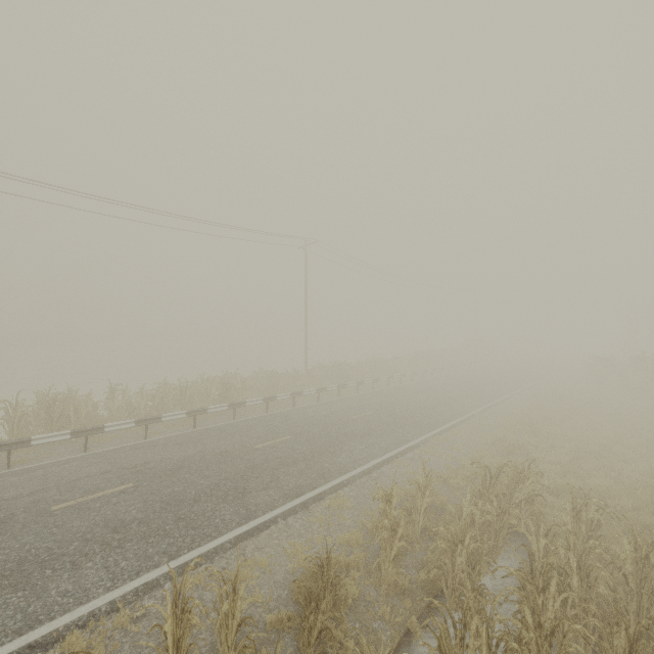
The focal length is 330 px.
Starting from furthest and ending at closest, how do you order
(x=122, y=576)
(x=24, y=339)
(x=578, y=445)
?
(x=24, y=339), (x=578, y=445), (x=122, y=576)

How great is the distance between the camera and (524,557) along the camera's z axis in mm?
7617

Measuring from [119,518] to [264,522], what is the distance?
3.35 meters

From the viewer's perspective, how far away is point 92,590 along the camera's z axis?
5727 millimetres

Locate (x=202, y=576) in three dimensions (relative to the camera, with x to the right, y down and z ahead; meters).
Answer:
(-2.34, 4.72, 6.18)

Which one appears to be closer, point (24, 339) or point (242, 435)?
point (242, 435)

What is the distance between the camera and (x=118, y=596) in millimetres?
5668

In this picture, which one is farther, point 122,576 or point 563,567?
point 122,576

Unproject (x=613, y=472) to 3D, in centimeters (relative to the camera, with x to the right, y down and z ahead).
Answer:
(988, 502, 1127)

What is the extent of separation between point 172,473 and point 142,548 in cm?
322

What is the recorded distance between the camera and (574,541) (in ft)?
17.8

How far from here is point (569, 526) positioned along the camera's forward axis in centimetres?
689

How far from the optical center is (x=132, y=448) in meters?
11.9

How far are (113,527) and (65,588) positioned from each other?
1.60 meters

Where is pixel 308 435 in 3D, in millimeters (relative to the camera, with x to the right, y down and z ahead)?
(-789, 4542, 13648)

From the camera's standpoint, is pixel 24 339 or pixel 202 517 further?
pixel 24 339

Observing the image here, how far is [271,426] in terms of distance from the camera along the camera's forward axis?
48.3 feet

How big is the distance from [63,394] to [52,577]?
12.4 m

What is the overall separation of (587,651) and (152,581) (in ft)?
23.7

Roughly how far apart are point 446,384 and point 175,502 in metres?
23.4

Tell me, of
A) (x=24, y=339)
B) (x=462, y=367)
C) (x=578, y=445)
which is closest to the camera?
(x=578, y=445)

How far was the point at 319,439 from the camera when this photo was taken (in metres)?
13.2
